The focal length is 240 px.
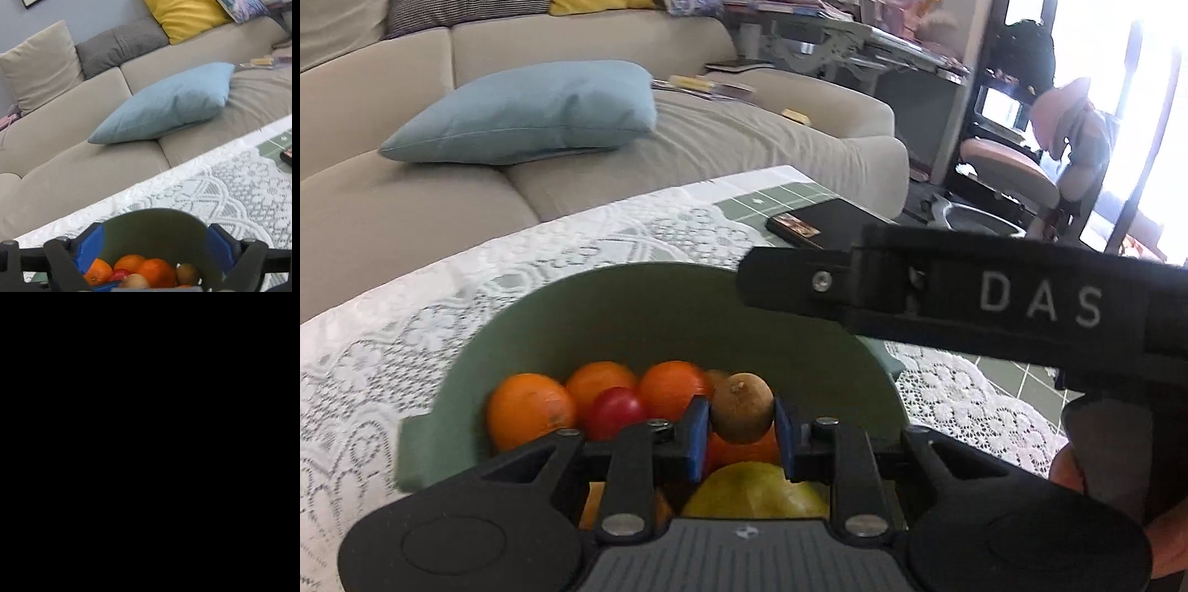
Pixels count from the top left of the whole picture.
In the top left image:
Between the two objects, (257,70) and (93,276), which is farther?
(257,70)

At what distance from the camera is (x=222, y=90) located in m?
0.619

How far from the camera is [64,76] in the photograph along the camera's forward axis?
1.251 metres

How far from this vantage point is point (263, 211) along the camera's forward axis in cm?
28.6

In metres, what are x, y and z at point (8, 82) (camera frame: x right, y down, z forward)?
(-0.806, -0.387, 1.234)

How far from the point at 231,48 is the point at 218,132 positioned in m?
0.810

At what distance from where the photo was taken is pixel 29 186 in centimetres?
83.7

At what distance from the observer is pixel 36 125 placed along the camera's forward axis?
4.008ft

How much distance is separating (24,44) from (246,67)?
1190 millimetres

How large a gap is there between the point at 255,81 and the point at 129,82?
644 mm

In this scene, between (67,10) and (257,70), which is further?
(67,10)

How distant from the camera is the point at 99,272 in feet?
0.770

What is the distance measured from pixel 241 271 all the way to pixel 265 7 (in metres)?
1.586

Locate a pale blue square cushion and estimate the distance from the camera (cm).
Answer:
(169,104), 65.7 cm

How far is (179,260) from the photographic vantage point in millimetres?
250

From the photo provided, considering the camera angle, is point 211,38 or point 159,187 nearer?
point 159,187

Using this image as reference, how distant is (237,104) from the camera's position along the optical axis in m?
0.669

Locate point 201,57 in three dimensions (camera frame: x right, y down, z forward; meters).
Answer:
(0.280, -0.463, 1.184)
